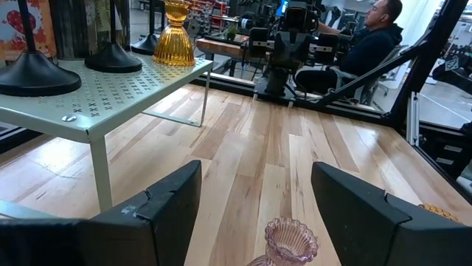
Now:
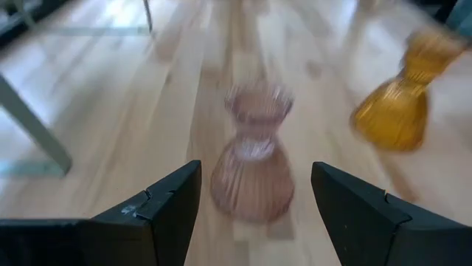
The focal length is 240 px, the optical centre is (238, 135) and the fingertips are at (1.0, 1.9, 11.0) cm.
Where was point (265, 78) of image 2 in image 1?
[291, 196]
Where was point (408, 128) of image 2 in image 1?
out of view
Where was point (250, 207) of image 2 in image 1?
out of view
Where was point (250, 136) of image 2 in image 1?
[276, 265]
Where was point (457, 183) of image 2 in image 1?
out of view
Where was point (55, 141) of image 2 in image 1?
[111, 201]
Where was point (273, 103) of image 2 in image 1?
[301, 242]
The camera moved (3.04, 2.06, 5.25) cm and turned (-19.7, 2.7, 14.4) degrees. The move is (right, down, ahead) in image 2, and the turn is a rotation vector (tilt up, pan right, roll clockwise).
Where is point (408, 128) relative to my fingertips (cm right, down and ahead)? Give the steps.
Same point in image 1: out of view, so can't triangulate
Depth: about 22.5 cm
Right of the camera: about 16.2 cm
Down from the camera: about -0.7 cm
From the fingertips = (right, down, depth) - fingertips = (16.2, -0.7, 22.5) - (1.0, 1.9, 11.0) = (15.2, -2.6, 11.5) cm
Would closing now pinch that exact spot? no
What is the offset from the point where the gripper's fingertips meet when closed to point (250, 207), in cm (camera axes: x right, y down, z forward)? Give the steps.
Same point in image 1: out of view, so can't triangulate
Depth: about 19.6 cm
Right of the camera = (x - centre x) * depth / focal length = (250 - 238) * 19.6 / 240 = 1.0 cm
Down from the camera = (y - centre y) * depth / focal length = (207 - 135) * 19.6 / 240 = 5.9 cm
From the fingertips = (right, down, depth) - fingertips = (1.0, 5.9, 19.6) - (1.0, 1.9, 11.0) = (0.0, 4.0, 8.6) cm
Would closing now pinch that exact spot? no
